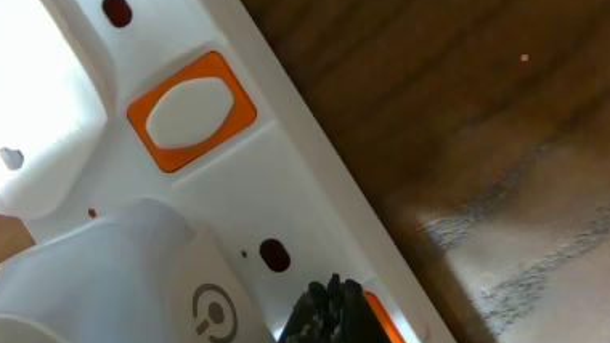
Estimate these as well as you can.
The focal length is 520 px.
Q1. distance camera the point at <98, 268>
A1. 7.5 centimeters.

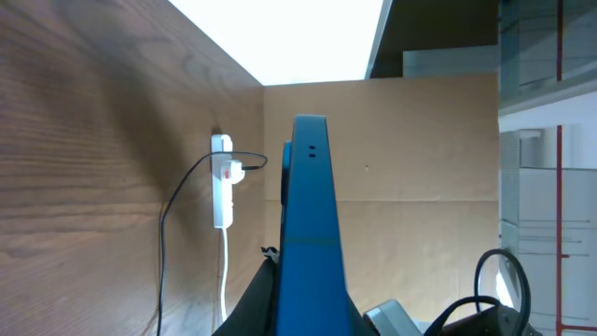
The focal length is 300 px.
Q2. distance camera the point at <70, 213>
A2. 31.5 centimeters.

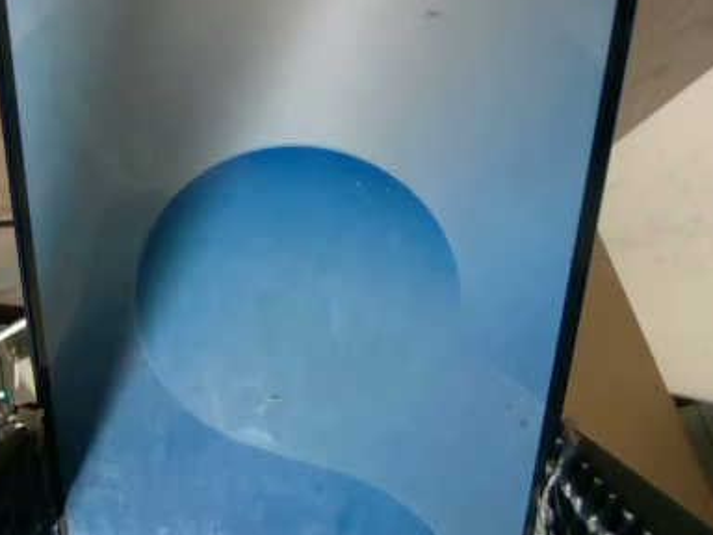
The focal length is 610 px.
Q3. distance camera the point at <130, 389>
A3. 8.3 centimeters.

